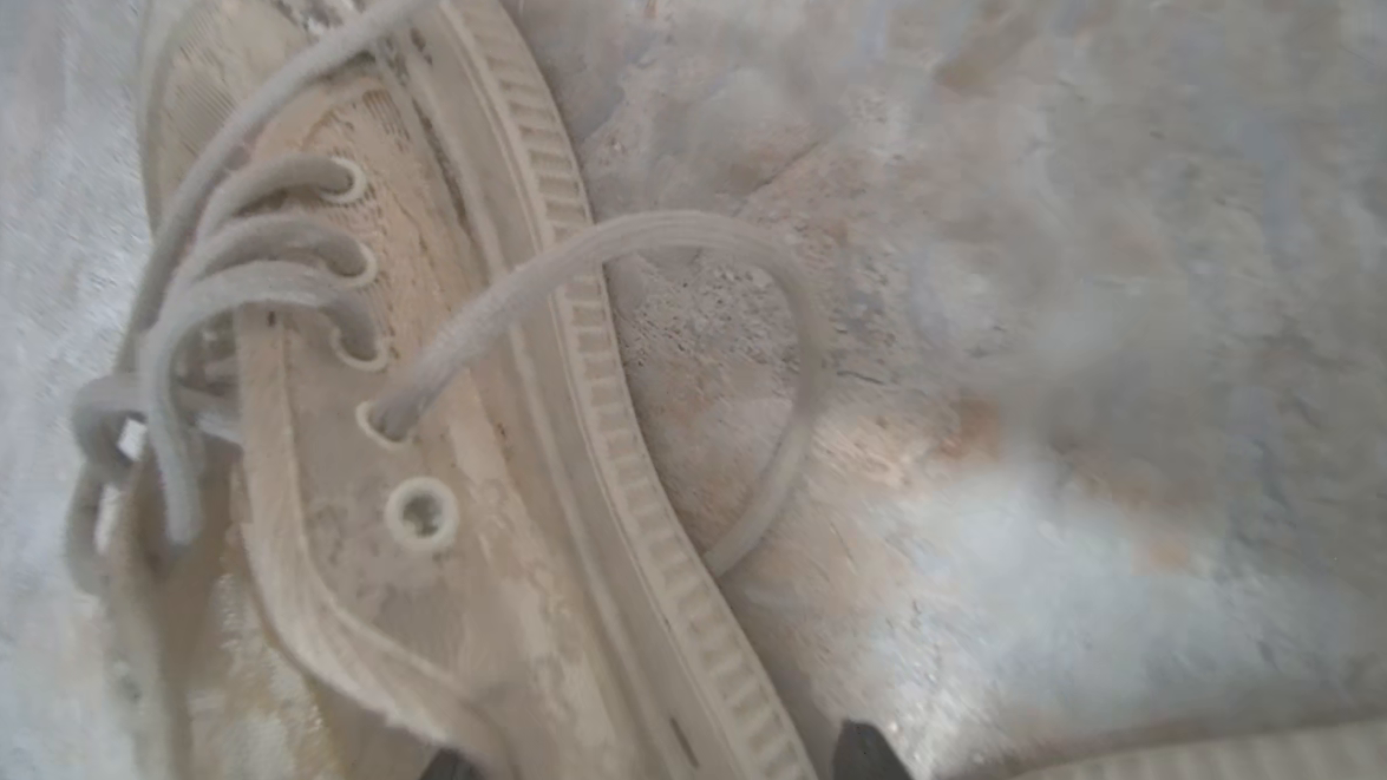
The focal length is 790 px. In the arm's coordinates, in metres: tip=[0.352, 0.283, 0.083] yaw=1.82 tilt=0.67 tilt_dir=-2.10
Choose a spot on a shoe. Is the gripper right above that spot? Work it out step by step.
Shoe: pixel (401, 212)
Spot straight below the gripper: (839, 581)
Gap right in the image ~ -0.070 m
Gap up in the image ~ 0.066 m
Image right, in the arm's axes = (cos(yaw), sin(yaw)) = (cos(1.82), sin(1.82)) = (-0.247, 0.969)
Image up, in the arm's axes = (-sin(yaw), cos(yaw)) = (-0.969, -0.247)
Move = gap right * image right + gap up * image up = -0.070 * (-0.247, 0.969) + 0.066 * (-0.969, -0.247) = (-0.047, -0.084) m
Target = tip + move = (0.352, 0.283) + (-0.047, -0.084) = (0.305, 0.199) m
Length of the move = sqrt((-0.047)**2 + (-0.084)**2) = 0.096 m
Lined up (within 0.02 m)? 0.096 >= 0.02, so no
